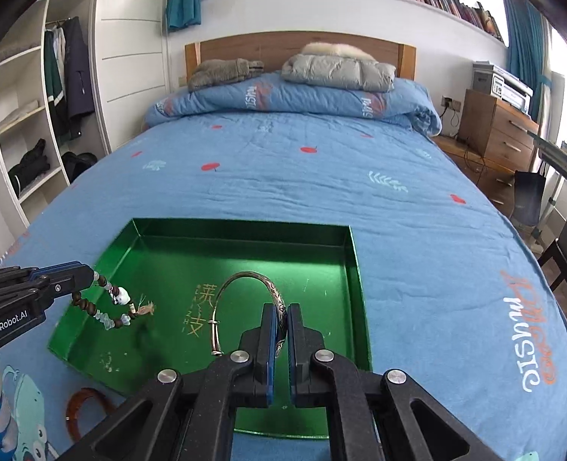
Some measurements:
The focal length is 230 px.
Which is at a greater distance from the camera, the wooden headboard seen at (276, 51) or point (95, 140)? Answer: The wooden headboard seen at (276, 51).
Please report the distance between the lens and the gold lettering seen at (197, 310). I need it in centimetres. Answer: 21.0cm.
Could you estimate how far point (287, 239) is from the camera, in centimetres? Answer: 28.2cm.
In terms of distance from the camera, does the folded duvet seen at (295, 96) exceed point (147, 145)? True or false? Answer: True.
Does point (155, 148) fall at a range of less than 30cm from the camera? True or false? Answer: False.
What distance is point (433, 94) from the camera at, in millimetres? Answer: 1179mm.
